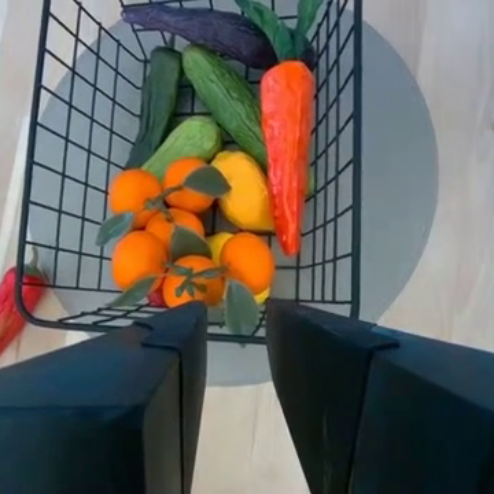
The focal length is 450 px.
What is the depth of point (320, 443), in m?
0.08
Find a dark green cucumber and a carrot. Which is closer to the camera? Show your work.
Dark green cucumber: at (165, 73), depth ≈ 39.7 cm
Carrot: at (290, 81), depth ≈ 33.2 cm
Depths: 33.2 < 39.7
Closer to the camera: carrot
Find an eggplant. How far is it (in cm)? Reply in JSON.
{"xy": [216, 29], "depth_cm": 36.4}
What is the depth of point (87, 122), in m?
0.45
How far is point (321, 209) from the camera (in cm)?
38.6
